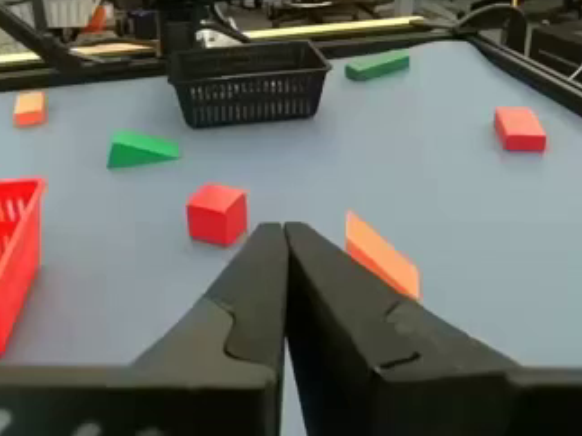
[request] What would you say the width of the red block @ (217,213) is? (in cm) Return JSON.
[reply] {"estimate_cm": 4.0}
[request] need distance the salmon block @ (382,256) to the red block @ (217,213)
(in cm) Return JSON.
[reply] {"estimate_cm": 10.4}
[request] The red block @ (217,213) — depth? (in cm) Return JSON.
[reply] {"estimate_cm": 36.9}
